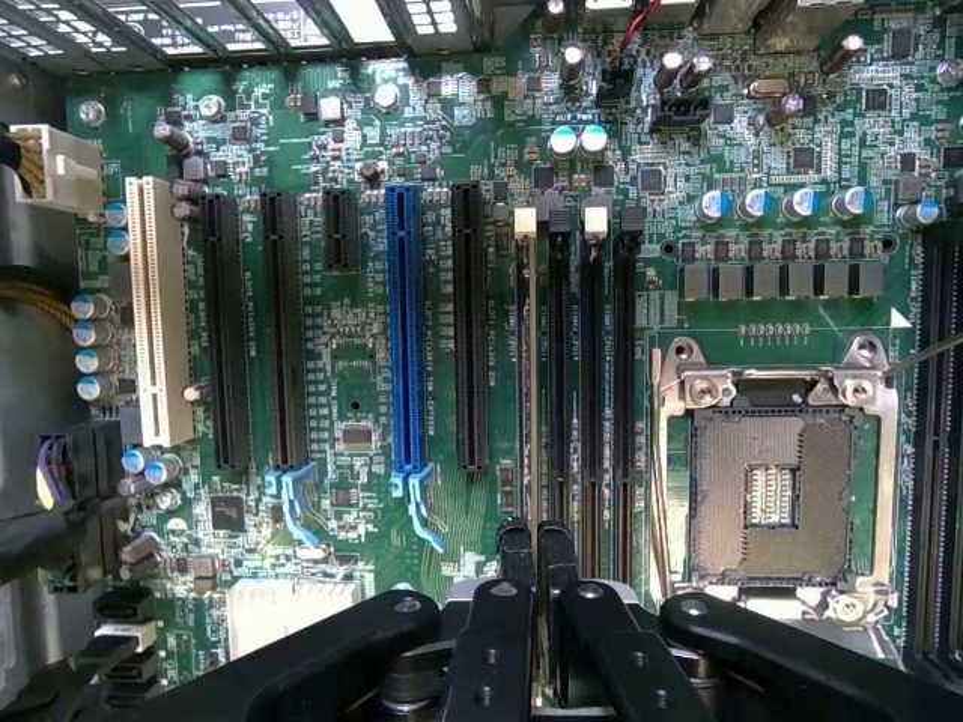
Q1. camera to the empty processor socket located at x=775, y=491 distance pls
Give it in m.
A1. ~0.190 meters

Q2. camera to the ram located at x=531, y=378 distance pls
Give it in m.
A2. ~0.190 meters

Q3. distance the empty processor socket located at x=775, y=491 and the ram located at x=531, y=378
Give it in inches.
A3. ~3.4 inches

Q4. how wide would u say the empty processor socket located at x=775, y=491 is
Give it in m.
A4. ~0.049 meters

